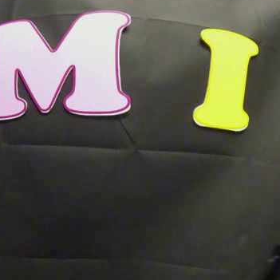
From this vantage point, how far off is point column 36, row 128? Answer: 23.0in
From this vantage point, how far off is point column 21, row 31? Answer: 22.1in
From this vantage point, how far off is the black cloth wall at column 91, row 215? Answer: 24.0in
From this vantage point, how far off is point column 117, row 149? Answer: 23.8in
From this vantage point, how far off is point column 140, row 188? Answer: 24.3in
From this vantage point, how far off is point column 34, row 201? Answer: 23.3in
